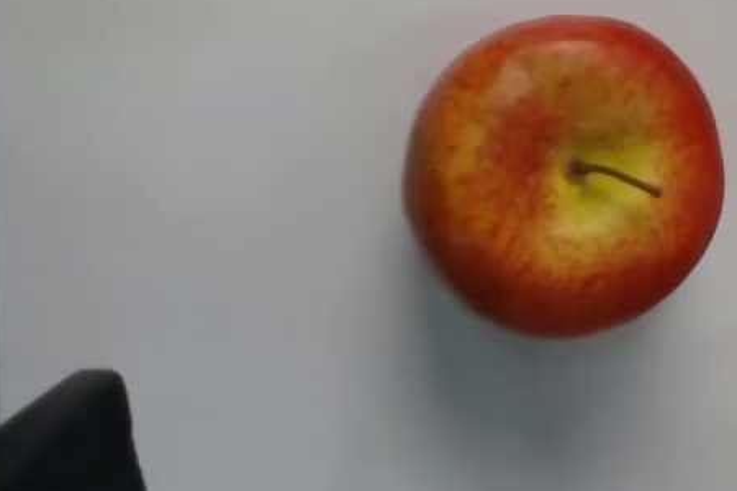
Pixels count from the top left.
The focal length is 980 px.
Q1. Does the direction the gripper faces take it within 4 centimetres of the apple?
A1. yep

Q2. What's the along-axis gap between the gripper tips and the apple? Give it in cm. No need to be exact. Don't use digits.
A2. eleven centimetres

